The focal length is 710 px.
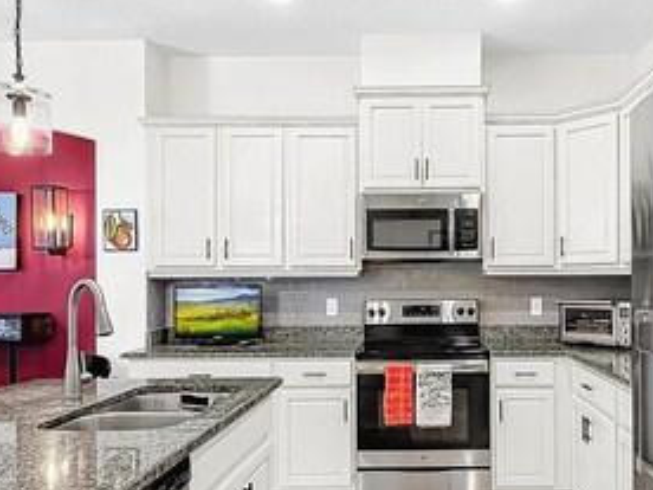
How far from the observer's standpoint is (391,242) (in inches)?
171

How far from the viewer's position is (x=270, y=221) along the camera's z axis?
14.9 ft

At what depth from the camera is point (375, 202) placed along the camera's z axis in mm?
4395

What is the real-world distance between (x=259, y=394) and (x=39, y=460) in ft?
3.29

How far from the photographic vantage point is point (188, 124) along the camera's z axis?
15.1 feet

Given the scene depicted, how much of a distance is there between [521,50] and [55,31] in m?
2.87

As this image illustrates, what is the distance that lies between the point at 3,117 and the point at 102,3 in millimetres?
1588

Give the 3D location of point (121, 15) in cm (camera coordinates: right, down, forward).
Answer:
(-112, -129, 428)

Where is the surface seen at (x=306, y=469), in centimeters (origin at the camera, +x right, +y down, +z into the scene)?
(-10, 130, 411)

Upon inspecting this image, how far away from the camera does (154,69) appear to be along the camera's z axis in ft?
15.8

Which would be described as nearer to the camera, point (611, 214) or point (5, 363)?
point (611, 214)

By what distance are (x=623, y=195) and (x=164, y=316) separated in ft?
9.79

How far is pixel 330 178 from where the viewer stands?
4.49m

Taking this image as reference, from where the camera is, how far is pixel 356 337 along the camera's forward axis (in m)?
4.68

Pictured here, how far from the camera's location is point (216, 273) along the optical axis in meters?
4.58

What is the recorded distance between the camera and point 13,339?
5.39 metres

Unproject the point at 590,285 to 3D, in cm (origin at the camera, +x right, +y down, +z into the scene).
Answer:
(174, 27, 450)

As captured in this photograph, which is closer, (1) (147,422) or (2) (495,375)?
(1) (147,422)

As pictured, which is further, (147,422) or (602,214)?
(602,214)

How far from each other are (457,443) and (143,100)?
2.84 m

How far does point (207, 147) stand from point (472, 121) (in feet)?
5.40

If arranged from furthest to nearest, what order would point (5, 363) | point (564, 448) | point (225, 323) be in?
point (5, 363)
point (225, 323)
point (564, 448)

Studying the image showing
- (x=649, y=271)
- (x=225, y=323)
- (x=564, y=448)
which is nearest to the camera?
(x=649, y=271)
